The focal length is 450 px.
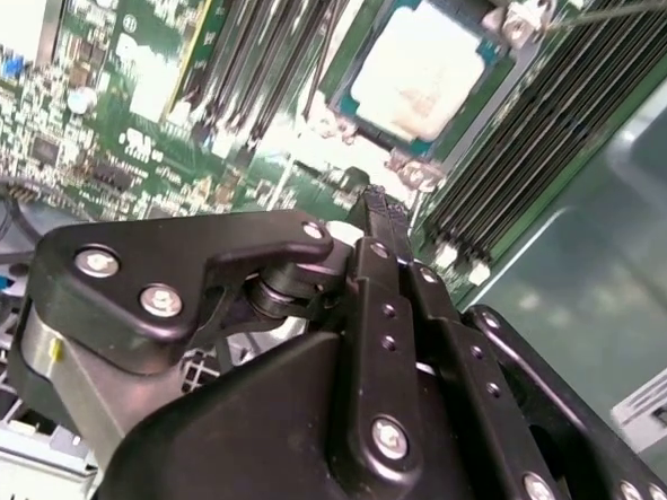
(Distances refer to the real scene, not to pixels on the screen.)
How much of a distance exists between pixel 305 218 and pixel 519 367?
0.209 ft

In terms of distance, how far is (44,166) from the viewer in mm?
215

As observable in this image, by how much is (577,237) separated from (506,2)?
10.1 cm

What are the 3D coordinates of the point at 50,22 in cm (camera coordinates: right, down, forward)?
(-11.2, -9.0, 17.8)

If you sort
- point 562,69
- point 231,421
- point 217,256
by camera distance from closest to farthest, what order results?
point 231,421, point 217,256, point 562,69

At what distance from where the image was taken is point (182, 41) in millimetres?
184

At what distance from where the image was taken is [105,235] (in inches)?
3.02

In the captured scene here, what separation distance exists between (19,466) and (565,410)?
0.767 feet

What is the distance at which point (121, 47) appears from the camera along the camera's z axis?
0.186m

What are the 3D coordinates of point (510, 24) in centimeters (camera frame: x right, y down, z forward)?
(6.9, -8.7, 17.2)

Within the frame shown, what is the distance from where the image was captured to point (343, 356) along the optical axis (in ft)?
0.268

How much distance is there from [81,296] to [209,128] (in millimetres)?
137

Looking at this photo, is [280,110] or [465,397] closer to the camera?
[465,397]

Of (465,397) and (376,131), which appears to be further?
(376,131)

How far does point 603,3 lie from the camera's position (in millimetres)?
170

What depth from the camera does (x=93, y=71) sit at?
0.626 feet

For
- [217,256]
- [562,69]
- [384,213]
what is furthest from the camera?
[562,69]

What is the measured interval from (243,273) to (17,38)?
159mm

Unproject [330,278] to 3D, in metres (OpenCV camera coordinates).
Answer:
(-0.001, 0.007, 0.111)

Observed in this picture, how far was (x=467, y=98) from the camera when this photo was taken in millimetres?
190

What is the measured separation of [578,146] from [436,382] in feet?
0.517

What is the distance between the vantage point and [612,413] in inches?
5.61

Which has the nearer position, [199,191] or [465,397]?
[465,397]
